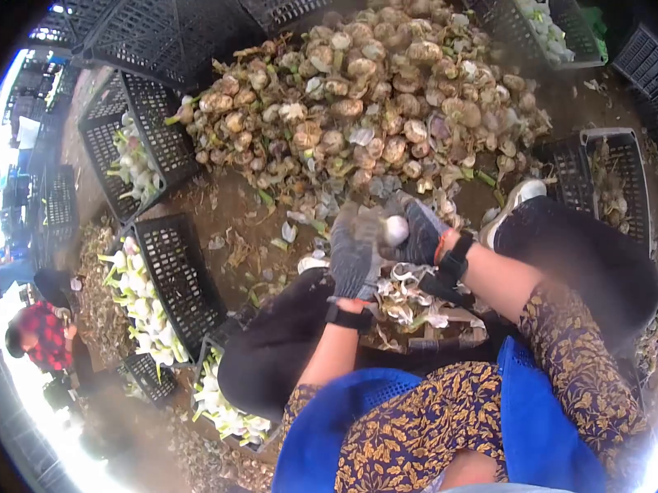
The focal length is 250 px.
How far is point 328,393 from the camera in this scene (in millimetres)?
264

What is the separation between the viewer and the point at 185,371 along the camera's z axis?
3.207 ft

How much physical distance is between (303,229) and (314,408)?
46.8 cm

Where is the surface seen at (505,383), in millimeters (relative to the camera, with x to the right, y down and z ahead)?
(170, 133, 175)

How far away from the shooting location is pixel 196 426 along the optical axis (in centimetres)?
109.3

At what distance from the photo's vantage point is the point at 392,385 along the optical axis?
0.311 meters

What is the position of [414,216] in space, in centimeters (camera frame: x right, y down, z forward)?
(12.4, -4.4, 35.1)

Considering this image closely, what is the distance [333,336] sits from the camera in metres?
0.307

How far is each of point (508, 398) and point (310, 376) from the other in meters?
0.240

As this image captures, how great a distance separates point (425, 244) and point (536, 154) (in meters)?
0.483

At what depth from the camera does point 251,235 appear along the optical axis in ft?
2.284

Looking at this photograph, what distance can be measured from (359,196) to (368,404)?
1.485ft

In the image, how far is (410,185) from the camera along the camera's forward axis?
566 mm

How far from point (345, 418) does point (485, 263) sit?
10.94 inches

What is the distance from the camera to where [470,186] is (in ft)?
1.788

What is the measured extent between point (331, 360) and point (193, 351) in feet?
1.798

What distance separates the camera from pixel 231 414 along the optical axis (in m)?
0.595

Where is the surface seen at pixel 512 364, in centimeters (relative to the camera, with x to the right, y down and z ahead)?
(19.4, 12.6, 19.5)
